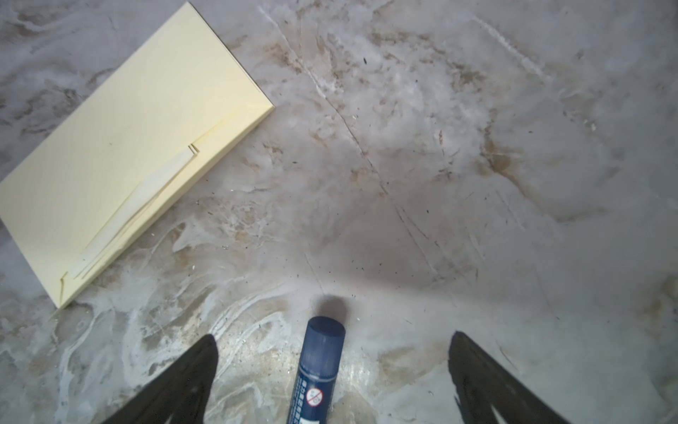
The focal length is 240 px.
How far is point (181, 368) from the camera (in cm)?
7.5
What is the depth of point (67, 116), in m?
0.19
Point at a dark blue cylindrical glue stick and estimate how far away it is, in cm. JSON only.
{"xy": [326, 331], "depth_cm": 14.6}
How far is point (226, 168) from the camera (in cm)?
17.9
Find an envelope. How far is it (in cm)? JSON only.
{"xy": [170, 112], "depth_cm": 18.5}
